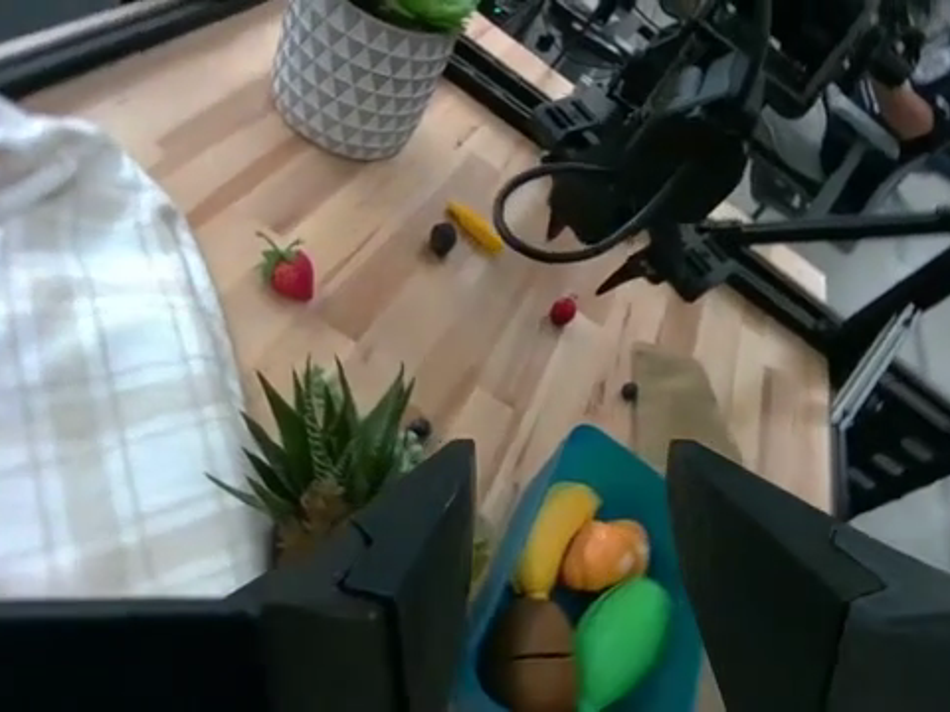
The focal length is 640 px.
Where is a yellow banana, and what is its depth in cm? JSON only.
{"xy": [570, 503], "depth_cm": 42.8}
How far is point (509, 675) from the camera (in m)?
0.340
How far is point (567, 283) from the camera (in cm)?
61.9
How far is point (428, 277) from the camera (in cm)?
53.2
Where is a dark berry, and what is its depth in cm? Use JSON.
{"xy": [444, 236], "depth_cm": 54.6}
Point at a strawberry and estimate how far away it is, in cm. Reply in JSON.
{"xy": [285, 264], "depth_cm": 43.4}
